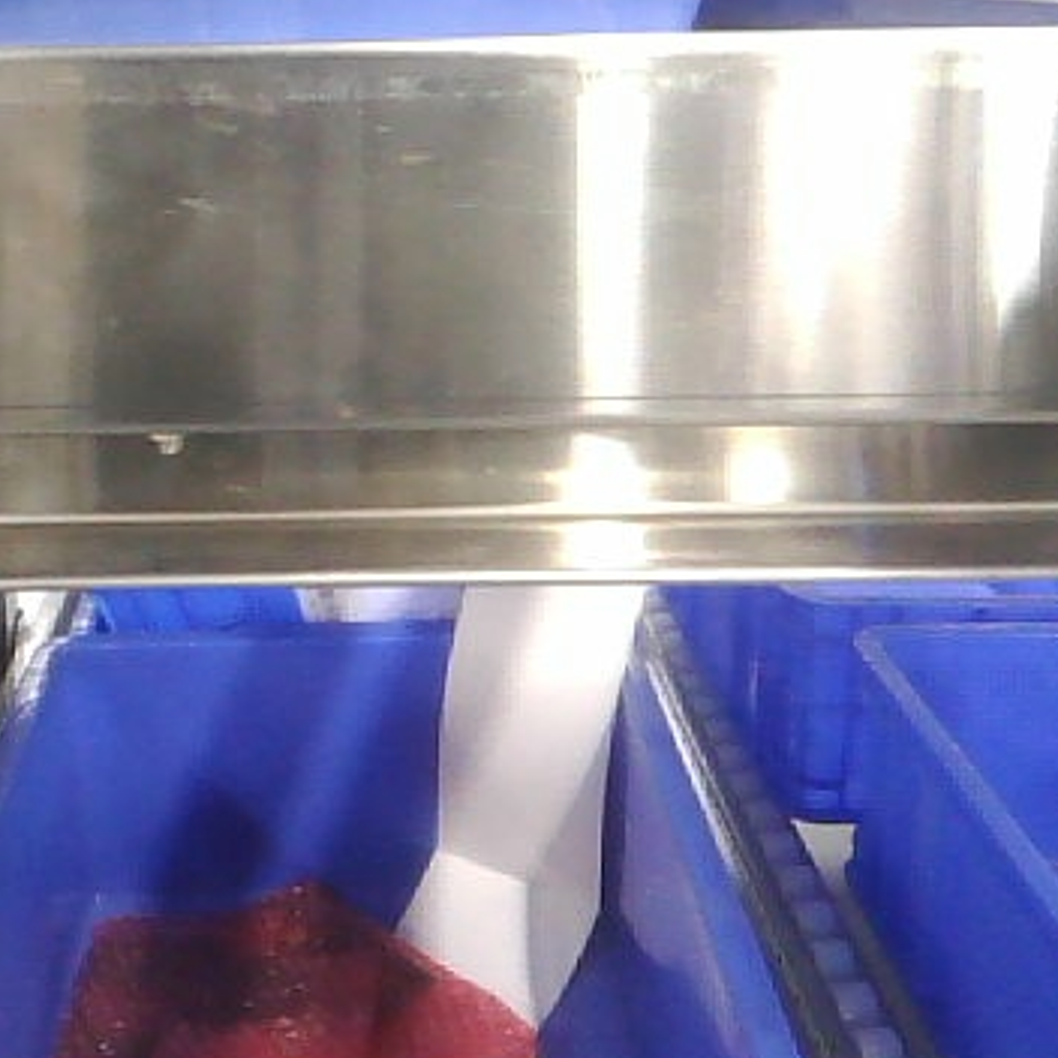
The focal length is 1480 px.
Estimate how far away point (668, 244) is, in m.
0.257
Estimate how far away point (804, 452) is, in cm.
30.0
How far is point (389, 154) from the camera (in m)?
0.254
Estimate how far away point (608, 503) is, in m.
0.301
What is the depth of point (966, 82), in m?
0.252
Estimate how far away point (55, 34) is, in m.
0.497
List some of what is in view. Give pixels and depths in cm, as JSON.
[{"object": "roller conveyor rail", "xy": [761, 852], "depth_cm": 98.1}, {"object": "stainless steel shelf edge", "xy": [828, 275], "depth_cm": 25.8}]
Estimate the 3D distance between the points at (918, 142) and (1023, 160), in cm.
1.9
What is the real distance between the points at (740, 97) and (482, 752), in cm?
66.8
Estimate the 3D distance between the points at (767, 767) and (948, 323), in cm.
83.0
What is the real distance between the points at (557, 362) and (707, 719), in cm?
94.6
